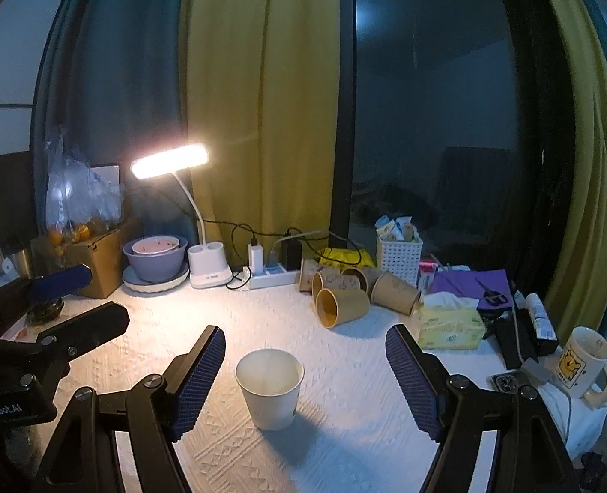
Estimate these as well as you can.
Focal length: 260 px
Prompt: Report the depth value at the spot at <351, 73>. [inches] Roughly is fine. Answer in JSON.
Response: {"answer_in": 22}

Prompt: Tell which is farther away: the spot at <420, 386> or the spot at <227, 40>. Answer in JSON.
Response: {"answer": "spot at <227, 40>"}

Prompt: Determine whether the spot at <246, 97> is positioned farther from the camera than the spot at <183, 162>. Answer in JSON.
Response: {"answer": true}

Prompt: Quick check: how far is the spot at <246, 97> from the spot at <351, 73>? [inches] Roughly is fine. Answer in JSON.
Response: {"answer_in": 10}

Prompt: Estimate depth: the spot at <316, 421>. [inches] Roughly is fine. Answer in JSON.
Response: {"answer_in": 10}

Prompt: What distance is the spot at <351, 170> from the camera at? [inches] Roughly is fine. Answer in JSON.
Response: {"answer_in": 26}

